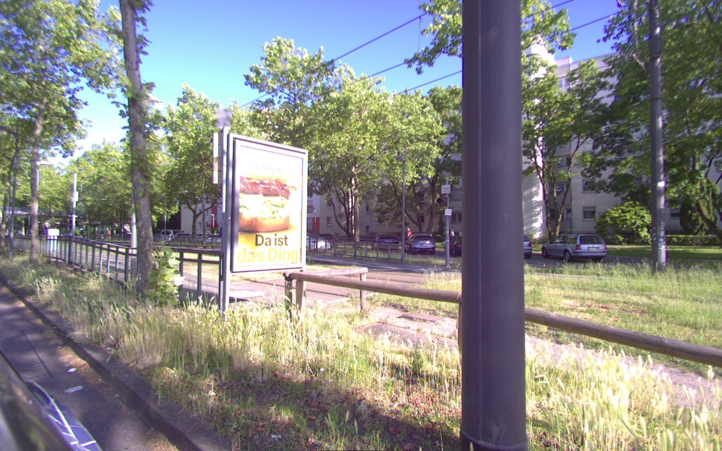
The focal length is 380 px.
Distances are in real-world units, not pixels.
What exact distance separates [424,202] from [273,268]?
44.3 m

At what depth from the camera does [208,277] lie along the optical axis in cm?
1105

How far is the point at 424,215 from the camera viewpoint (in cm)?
4869

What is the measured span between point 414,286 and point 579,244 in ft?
45.6

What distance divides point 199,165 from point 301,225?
3022cm

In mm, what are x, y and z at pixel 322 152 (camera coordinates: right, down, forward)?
(-2710, -5619, 30387)

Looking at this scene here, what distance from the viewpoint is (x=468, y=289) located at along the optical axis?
854 centimetres

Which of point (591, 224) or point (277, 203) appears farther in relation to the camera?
point (591, 224)

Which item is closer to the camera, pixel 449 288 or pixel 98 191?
pixel 449 288

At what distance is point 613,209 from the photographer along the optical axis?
33.3 m

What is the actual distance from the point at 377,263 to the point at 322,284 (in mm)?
6938

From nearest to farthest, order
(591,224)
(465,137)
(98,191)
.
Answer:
(465,137) < (591,224) < (98,191)

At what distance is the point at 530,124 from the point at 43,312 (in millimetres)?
7741

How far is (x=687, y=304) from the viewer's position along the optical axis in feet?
22.7

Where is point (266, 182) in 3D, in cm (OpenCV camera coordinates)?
(-138, -63, 579)

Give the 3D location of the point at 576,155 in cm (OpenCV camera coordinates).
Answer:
(1837, -556, 3115)

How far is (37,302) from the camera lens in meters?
7.28

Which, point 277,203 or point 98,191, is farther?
point 98,191

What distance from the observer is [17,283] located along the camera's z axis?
9.81m

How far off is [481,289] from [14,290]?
11.0m

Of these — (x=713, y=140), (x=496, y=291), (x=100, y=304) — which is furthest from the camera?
(x=713, y=140)

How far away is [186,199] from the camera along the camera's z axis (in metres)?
58.2

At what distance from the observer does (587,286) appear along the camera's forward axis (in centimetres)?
937
